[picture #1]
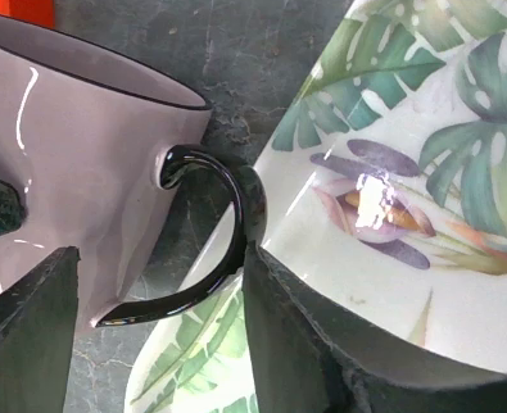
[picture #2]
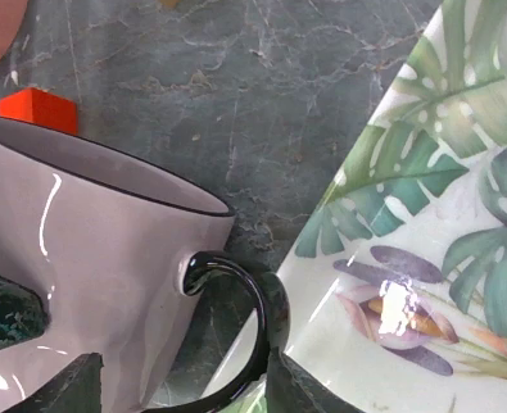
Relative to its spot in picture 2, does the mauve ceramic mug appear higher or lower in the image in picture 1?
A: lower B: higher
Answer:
B
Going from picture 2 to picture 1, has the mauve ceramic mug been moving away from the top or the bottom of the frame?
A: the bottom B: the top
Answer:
A
